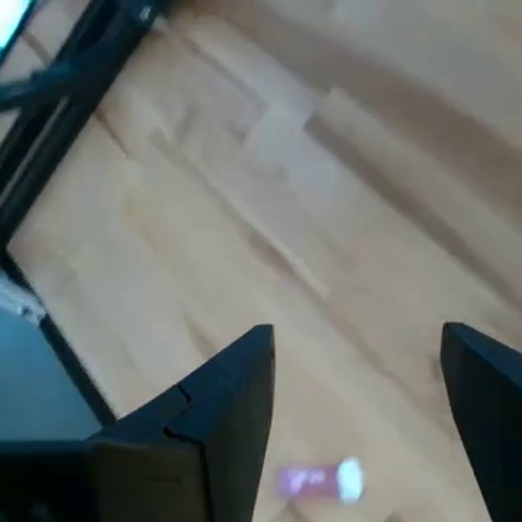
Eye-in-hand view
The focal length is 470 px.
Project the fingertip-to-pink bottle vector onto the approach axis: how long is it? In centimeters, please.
17.8
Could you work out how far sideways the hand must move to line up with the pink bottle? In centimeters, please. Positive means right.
-0.2
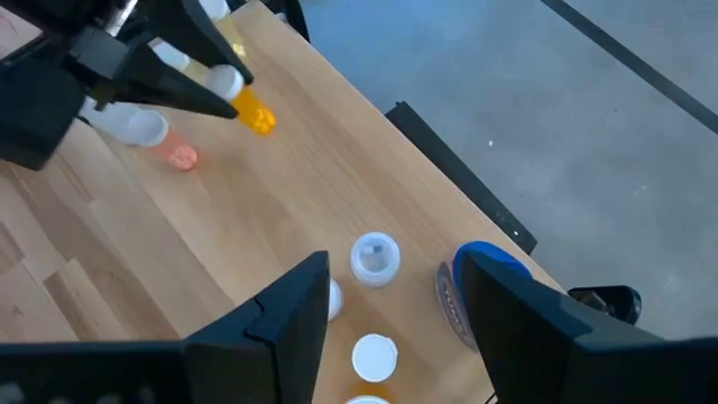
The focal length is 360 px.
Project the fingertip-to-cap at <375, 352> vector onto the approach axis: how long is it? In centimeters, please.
7.2
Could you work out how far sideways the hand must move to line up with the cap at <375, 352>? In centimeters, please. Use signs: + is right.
-0.5
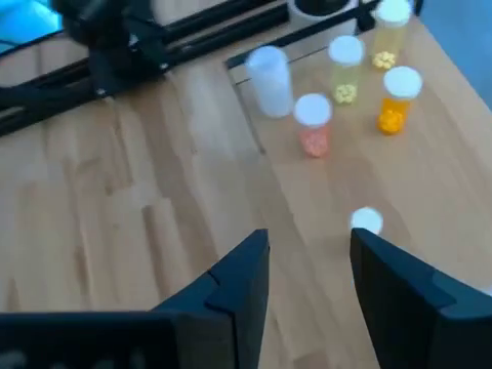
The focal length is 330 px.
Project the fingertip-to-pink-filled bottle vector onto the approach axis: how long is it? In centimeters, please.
14.7
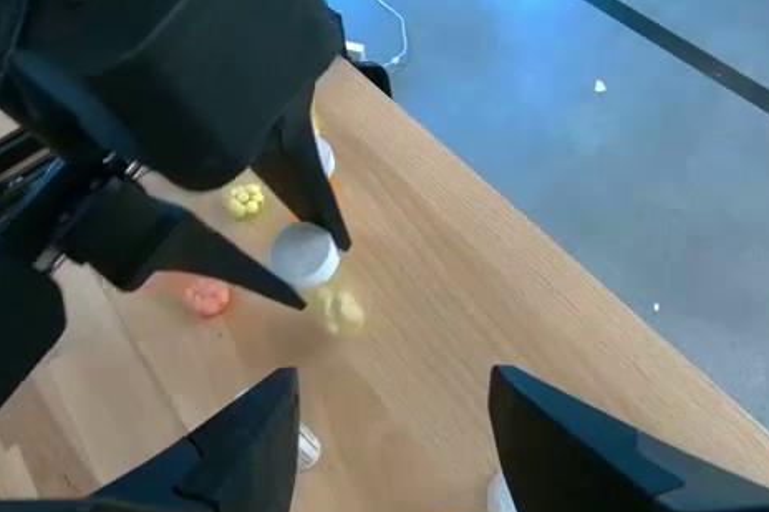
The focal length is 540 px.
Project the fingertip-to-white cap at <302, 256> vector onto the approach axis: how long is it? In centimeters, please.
10.4
